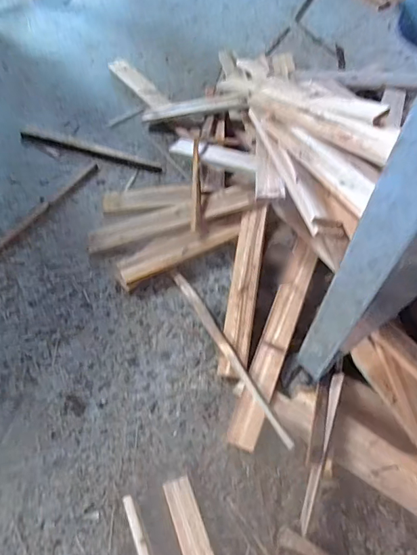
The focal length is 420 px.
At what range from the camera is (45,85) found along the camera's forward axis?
1434 mm

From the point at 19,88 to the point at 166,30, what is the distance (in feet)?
1.795

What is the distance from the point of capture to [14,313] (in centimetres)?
103.7

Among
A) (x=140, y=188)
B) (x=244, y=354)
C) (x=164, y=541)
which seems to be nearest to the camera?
(x=164, y=541)

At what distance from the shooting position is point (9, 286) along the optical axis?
107.5cm

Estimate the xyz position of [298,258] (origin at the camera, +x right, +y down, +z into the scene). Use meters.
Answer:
(0.208, -0.043, 0.982)

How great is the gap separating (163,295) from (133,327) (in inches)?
4.29

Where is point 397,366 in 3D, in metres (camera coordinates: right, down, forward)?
(0.366, 0.172, 0.824)

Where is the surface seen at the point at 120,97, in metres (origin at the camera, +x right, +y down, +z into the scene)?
(-0.283, -0.575, 1.369)

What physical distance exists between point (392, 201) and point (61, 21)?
162.6 centimetres

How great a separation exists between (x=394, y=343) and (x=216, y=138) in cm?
71.8

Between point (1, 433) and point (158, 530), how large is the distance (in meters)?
0.396

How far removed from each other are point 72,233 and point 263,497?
2.631 ft

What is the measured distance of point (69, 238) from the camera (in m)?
1.147

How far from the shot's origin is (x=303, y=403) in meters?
0.851

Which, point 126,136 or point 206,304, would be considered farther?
point 126,136

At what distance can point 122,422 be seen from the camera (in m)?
0.903

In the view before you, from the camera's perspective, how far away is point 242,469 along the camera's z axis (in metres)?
0.847

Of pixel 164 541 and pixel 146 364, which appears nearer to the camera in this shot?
pixel 164 541

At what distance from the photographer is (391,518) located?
0.782 meters

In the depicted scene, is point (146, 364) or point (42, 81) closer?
point (146, 364)

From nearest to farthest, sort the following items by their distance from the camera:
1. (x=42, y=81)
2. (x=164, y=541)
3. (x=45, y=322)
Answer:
(x=164, y=541) < (x=45, y=322) < (x=42, y=81)

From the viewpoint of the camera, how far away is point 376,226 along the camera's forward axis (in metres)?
0.454
